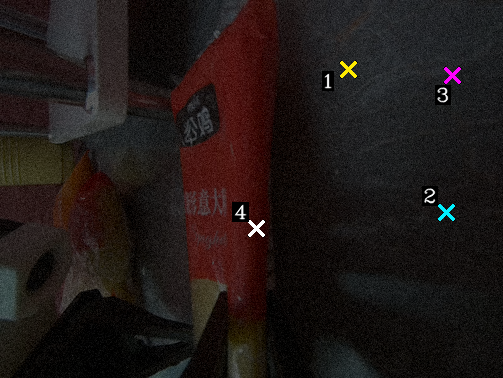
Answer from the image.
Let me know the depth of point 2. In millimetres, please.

68

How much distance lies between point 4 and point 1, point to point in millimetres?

69

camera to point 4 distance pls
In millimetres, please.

80

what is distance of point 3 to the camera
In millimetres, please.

65

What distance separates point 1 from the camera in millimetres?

85

